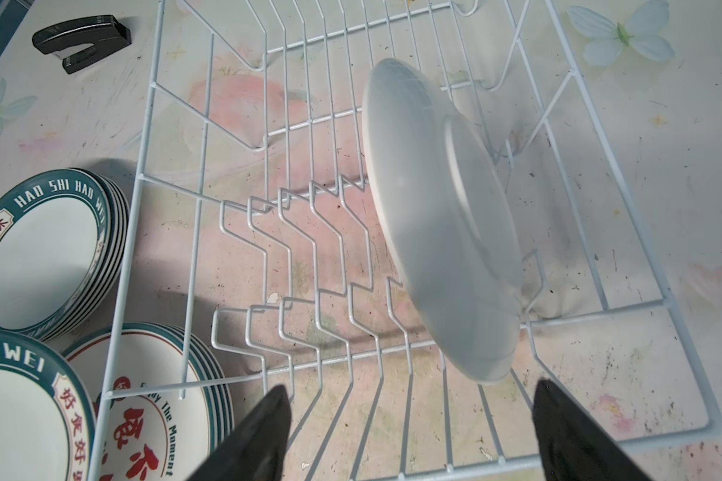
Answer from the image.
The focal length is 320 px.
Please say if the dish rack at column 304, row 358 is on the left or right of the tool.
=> Left
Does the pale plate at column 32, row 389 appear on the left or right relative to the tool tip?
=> Left
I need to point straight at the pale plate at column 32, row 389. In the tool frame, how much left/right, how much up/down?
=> 269 mm left, then 119 mm down
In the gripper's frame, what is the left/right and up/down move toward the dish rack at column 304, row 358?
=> 94 mm left, then 156 mm down
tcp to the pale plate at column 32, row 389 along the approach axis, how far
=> 95 mm
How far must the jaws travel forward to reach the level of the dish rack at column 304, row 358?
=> 149 mm
